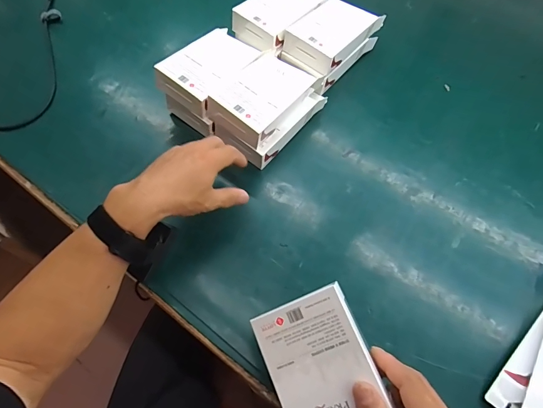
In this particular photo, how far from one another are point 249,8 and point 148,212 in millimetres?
420

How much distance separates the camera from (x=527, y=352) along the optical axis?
407mm

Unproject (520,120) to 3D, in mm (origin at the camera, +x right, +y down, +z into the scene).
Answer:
(429, -145, 606)

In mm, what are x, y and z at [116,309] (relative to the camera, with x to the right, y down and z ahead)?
(-521, 355, 1179)

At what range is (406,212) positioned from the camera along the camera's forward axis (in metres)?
0.509

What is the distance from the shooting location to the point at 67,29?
0.665 metres

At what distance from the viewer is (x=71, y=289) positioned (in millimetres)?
330

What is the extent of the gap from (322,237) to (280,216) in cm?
6.6

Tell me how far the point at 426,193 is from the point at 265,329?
32.2 centimetres

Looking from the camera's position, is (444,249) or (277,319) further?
(444,249)

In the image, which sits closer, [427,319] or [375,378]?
[375,378]

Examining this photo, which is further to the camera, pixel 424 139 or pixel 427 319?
pixel 424 139

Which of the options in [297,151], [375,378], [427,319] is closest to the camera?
[375,378]

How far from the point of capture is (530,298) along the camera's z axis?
45.3 cm

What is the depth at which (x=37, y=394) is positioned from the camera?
1.085 ft

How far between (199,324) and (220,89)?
315 millimetres

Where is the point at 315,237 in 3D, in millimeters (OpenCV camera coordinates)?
(61, 46, 483)

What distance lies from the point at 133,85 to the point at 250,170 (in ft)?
0.887

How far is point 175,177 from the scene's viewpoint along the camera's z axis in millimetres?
373

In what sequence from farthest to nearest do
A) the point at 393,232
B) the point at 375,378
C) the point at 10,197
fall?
the point at 10,197 → the point at 393,232 → the point at 375,378

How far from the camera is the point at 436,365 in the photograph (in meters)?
0.414

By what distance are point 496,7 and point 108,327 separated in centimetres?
137.1

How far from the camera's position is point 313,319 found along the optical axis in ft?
1.141
